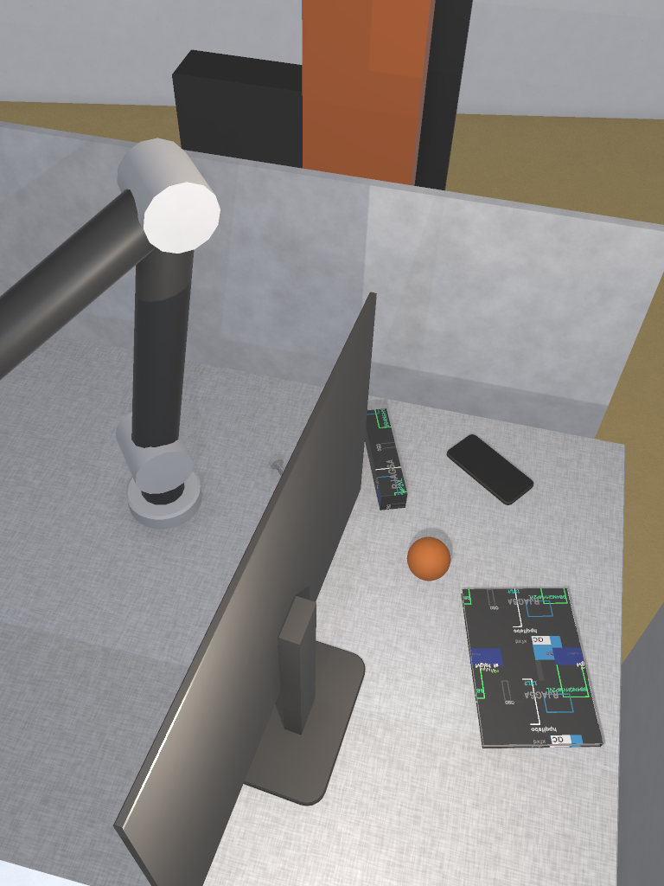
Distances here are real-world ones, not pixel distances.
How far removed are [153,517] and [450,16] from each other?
1.63 meters

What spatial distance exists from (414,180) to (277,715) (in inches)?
73.76

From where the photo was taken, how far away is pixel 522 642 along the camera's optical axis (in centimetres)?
120.3

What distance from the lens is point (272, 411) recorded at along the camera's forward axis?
4.918 ft

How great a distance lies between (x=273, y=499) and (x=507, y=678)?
23.15 inches

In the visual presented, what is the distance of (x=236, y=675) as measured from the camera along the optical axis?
30.34 inches

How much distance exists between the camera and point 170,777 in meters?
0.65

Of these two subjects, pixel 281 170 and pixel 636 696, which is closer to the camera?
pixel 281 170

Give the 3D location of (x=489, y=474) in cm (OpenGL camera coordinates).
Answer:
(26.9, -5.4, -140.7)

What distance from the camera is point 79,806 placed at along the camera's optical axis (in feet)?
3.47

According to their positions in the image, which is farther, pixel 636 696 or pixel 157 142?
pixel 636 696

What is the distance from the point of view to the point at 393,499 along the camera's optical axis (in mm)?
1345

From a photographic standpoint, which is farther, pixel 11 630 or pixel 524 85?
pixel 524 85

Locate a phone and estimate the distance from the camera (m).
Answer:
(490, 469), 1.414 m

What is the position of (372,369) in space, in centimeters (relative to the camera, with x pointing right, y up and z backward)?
(9.0, 16.4, -185.5)

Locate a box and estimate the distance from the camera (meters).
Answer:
(385, 461), 1.379 meters

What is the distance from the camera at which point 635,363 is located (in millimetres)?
2759

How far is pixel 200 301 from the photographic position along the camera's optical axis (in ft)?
5.98

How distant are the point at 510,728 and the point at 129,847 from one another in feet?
2.13
